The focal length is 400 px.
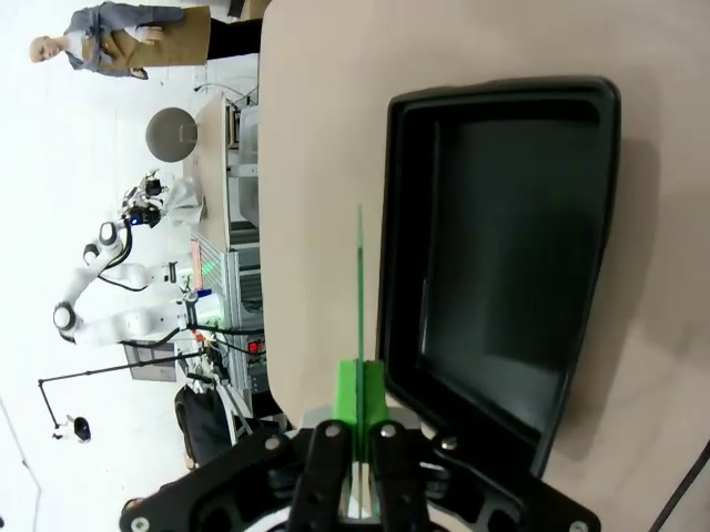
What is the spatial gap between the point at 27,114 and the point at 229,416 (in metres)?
2.604

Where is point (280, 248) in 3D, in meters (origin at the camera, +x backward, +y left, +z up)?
(-0.494, 0.093, 0.036)

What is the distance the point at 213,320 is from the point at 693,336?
1.609 meters

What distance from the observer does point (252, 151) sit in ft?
5.543

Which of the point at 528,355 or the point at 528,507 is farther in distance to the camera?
the point at 528,355

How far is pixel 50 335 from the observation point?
7.575 feet

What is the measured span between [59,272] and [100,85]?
1.389 metres

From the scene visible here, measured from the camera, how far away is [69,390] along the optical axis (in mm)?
2406

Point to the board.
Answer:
(359, 292)

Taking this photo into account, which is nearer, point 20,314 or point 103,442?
point 20,314

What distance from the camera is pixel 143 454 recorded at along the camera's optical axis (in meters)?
2.750

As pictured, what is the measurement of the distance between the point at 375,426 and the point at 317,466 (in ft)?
0.074

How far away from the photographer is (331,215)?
1.200 feet

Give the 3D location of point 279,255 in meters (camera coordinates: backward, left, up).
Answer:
(-0.502, 0.096, 0.028)

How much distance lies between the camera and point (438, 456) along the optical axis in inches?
3.80

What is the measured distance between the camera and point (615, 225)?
0.146 meters

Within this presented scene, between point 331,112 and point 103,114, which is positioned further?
point 103,114

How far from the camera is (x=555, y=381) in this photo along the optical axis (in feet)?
0.588
